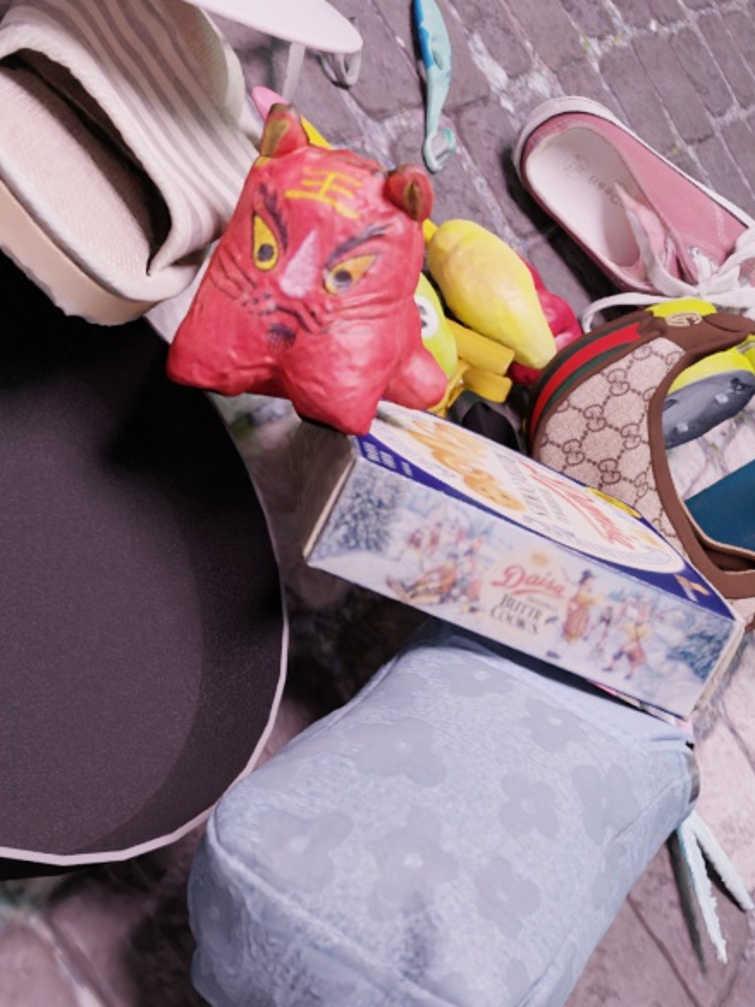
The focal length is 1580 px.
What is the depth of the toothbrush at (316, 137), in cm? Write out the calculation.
Edge pixels: (252, 89), (438, 227)
True span parallel to the image plane ≈ 10.4 cm
Span in the image = √((438 - 252)² + (227 - 89)²) = 232 px
Distance from the camera = focal length × true span / span in the image = 1580 × 10.4 / 232 = 70.8 cm
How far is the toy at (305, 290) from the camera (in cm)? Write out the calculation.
Edge pixels: (418, 165), (309, 422)
True span parallel to the image plane ≈ 9.4 cm
Span in the image = √((418 - 309)² + (422 - 165)²) = 279 px
Distance from the camera = focal length × true span / span in the image = 1580 × 9.4 / 279 = 53.2 cm
